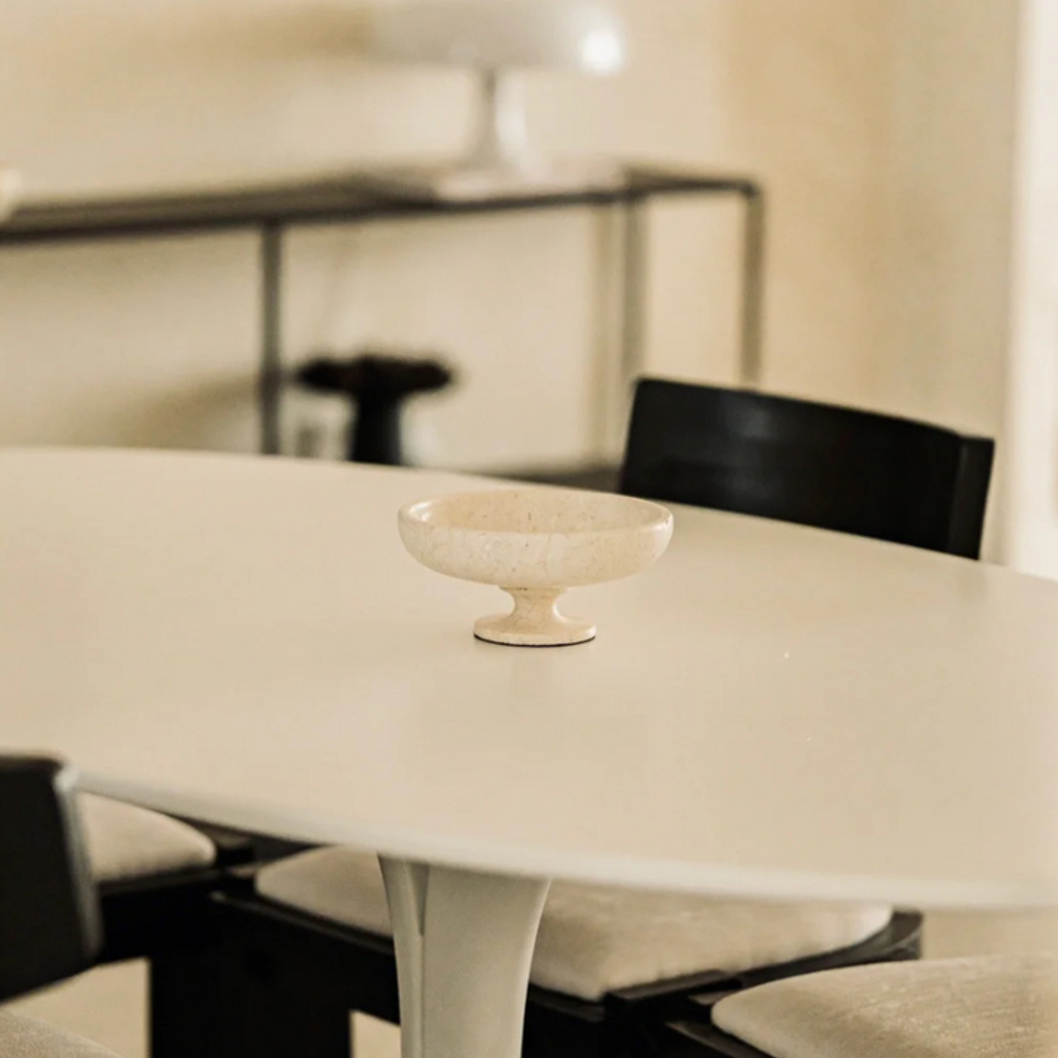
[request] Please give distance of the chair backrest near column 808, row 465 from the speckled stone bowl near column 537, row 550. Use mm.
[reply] From the chair backrest near column 808, row 465 to the speckled stone bowl near column 537, row 550 it is 782 millimetres.
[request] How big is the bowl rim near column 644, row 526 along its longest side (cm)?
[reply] Measured end to end, the bowl rim near column 644, row 526 is approximately 24.2 centimetres.
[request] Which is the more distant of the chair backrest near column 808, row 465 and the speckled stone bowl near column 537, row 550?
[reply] Looking at the chair backrest near column 808, row 465 and the speckled stone bowl near column 537, row 550, the one further back is the chair backrest.
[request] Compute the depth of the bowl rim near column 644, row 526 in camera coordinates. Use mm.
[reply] The distance from the camera to the bowl rim near column 644, row 526 is 2844 millimetres.
